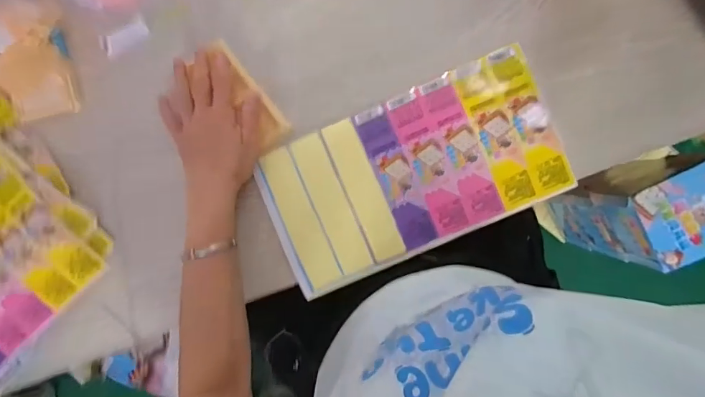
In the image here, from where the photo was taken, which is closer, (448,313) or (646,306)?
(646,306)

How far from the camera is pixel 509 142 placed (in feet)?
1.540

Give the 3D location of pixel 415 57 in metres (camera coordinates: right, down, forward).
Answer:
(0.077, -0.172, 0.511)

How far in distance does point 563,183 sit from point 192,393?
1.454 feet

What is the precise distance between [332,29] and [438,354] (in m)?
0.393

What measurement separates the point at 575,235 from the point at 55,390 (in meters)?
1.549

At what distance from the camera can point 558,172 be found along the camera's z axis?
46.7 centimetres

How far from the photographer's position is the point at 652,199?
69.5 centimetres

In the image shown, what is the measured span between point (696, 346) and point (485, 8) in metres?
0.393

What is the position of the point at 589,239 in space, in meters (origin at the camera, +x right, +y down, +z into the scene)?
(0.542, 0.094, 0.952)

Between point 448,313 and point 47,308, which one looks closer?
point 448,313

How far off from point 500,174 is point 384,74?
188mm

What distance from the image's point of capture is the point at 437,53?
503 mm

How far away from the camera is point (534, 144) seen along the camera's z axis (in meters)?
0.467

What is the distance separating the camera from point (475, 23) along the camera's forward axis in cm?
48.3

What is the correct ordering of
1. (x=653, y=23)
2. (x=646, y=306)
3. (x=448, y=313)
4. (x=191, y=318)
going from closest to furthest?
(x=646, y=306) < (x=448, y=313) < (x=191, y=318) < (x=653, y=23)

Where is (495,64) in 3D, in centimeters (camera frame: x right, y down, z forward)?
(15.8, -14.9, 46.3)

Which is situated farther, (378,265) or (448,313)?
(378,265)

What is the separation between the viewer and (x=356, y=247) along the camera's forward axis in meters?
0.482

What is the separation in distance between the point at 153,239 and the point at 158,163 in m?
0.111

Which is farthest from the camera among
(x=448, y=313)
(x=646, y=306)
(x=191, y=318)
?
(x=191, y=318)

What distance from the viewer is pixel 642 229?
71.2cm

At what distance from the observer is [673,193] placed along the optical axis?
695 mm
